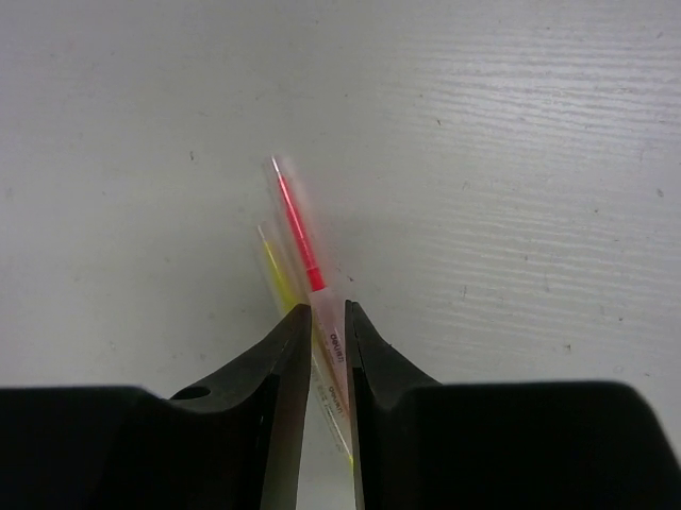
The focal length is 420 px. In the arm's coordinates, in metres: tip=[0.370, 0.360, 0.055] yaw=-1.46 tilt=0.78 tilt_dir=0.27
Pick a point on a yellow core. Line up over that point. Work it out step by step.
Yellow core: pixel (278, 271)
Where the gripper would land: (336, 302)
Error right in the picture ~ -0.025 m
Error up in the picture ~ 0.012 m
Picture right, in the arm's axes = (cos(yaw), sin(yaw)) = (cos(-1.46), sin(-1.46)) = (0.111, -0.994)
Picture up, in the arm's axes = (-sin(yaw), cos(yaw)) = (0.994, 0.111)
Move = error right * picture right + error up * picture up = -0.025 * (0.111, -0.994) + 0.012 * (0.994, 0.111) = (0.009, 0.026) m
Target = tip + move = (0.370, 0.360) + (0.009, 0.026) = (0.379, 0.386) m
Length of the move = sqrt(0.009**2 + 0.026**2) = 0.028 m
Lined up before the move (within 0.02 m)? 0.028 >= 0.02, so no
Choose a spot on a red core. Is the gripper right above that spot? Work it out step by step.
Red core: pixel (300, 237)
Where the gripper would land: (336, 302)
Error right in the picture ~ -0.014 m
Error up in the picture ~ 0.026 m
Picture right, in the arm's axes = (cos(yaw), sin(yaw)) = (cos(-1.46), sin(-1.46)) = (0.111, -0.994)
Picture up, in the arm's axes = (-sin(yaw), cos(yaw)) = (0.994, 0.111)
Move = error right * picture right + error up * picture up = -0.014 * (0.111, -0.994) + 0.026 * (0.994, 0.111) = (0.024, 0.017) m
Target = tip + move = (0.370, 0.360) + (0.024, 0.017) = (0.394, 0.377) m
Length of the move = sqrt(0.024**2 + 0.017**2) = 0.029 m
Lined up (within 0.02 m)? 0.029 >= 0.02, so no
